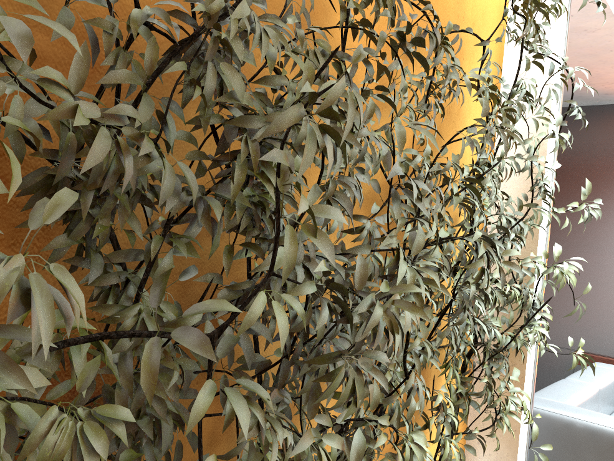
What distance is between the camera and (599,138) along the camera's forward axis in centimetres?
535

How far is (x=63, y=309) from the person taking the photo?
1.92 feet

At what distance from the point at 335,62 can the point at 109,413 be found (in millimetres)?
898

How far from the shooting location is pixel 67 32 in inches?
24.9

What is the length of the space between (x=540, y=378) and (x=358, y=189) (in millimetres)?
4843

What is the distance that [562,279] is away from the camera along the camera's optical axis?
2.44m

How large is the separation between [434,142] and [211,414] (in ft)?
2.00

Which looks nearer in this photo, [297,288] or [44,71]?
[44,71]

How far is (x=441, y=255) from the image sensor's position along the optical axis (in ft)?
4.55

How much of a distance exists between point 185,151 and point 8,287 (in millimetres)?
802

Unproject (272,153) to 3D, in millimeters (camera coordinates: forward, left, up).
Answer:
(739, 46, 103)

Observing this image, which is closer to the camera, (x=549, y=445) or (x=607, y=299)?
(x=549, y=445)

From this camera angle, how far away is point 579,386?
11.5 ft

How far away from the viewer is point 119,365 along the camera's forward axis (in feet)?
3.12

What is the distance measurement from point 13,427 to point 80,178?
0.41 m

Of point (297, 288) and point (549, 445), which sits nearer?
point (297, 288)

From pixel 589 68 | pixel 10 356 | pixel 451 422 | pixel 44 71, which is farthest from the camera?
pixel 589 68

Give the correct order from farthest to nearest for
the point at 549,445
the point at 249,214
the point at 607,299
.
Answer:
the point at 607,299, the point at 549,445, the point at 249,214

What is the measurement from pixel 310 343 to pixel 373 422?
0.25 metres

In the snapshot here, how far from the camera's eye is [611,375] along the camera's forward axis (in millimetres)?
4036

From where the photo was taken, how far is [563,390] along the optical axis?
336 cm

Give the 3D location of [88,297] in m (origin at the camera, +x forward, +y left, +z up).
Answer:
(1.12, 0.44, -0.14)

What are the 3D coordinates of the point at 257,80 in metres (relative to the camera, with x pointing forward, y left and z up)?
(1.06, 0.09, 0.29)
